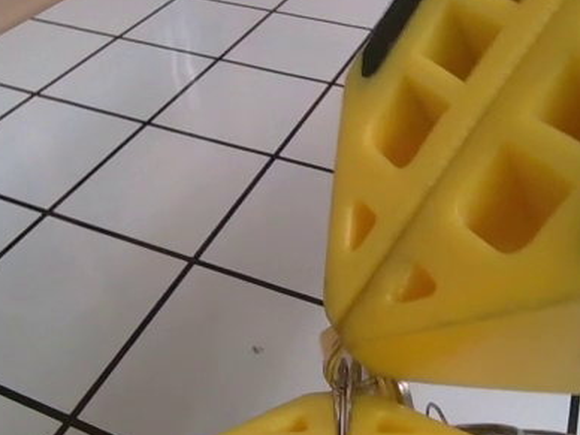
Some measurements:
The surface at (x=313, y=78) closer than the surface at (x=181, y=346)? nope
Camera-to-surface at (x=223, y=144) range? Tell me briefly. 15.8 in or so.
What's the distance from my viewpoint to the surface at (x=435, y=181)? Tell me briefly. Looks like 2.8 in.
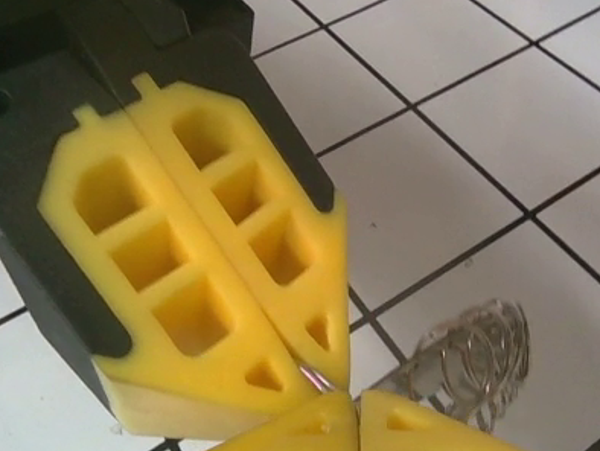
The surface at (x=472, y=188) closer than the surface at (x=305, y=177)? nope
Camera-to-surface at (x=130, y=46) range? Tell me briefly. 4.2 in or so.
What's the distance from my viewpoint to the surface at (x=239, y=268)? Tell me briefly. Looks like 4.0 in.
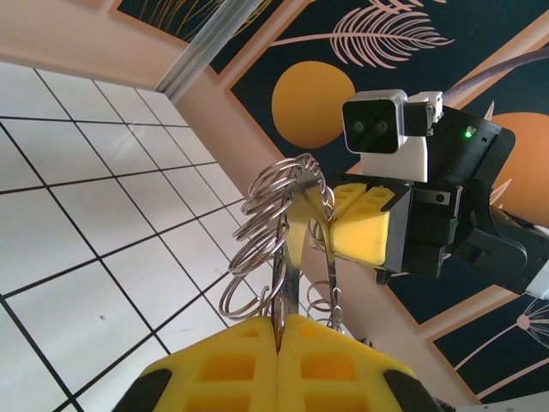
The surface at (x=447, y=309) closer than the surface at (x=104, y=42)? nope
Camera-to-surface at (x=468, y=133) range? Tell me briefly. 11.2 in or so.
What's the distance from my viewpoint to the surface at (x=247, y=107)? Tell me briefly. Looks like 29.9 in.
